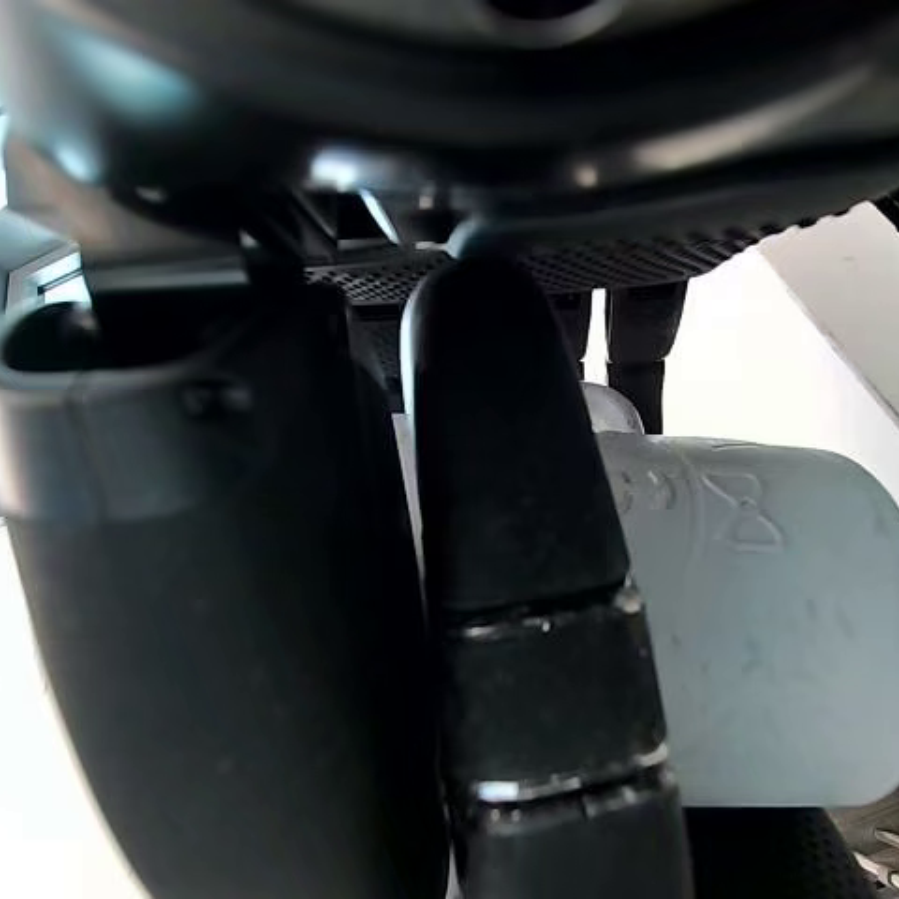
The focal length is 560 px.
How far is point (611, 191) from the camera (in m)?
0.052
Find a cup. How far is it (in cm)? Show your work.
Pixel: (774, 628)
Edge pixels: (748, 443), (832, 808)
Size in pixels = √((832 − 748)² + (808 − 443)²) = 375 px
Physical size ≈ 4.9 cm
Depth = focal length × physical size / size in pixels = 560 × 4.9 / 375 = 7.3 cm
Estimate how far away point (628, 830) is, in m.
0.049
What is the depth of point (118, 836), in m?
0.046
